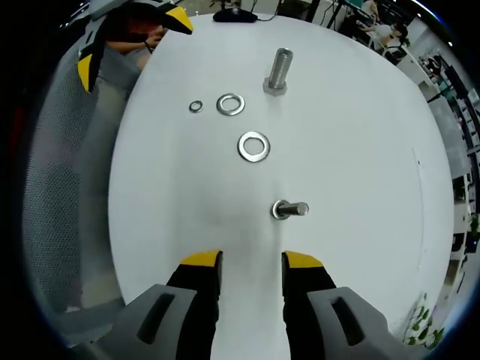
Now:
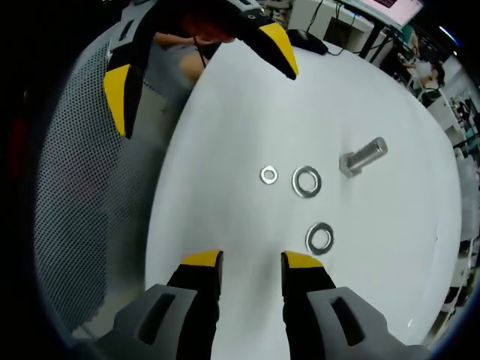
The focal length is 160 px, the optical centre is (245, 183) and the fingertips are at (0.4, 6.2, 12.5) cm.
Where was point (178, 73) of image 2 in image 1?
[129, 63]
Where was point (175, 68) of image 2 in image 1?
[128, 63]
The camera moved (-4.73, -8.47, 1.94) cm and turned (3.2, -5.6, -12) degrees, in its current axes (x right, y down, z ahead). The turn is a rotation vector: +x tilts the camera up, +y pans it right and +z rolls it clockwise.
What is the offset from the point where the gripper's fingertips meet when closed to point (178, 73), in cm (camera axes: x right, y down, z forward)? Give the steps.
In image 1: (129, 63)
Lens distortion: too large to triangulate
Estimated depth ~ 17.2 cm
Right of the camera ~ -9.5 cm
Down from the camera ~ -15.7 cm
From the fingertips = (right, down, depth) - fingertips = (-9.5, -15.7, 17.2) - (0.4, 6.2, 12.5) = (-9.9, -21.9, 4.7) cm
Is that point where the fingertips would close? no
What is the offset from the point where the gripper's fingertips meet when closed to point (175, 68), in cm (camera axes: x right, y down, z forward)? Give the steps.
In image 1: (128, 63)
Lens distortion: too large to triangulate
Estimated depth ~ 16.3 cm
Right of the camera ~ -9.9 cm
Down from the camera ~ -16.0 cm
From the fingertips = (right, down, depth) - fingertips = (-9.9, -16.0, 16.3) - (0.4, 6.2, 12.5) = (-10.3, -22.2, 3.8) cm
Is that point where the fingertips would close? no
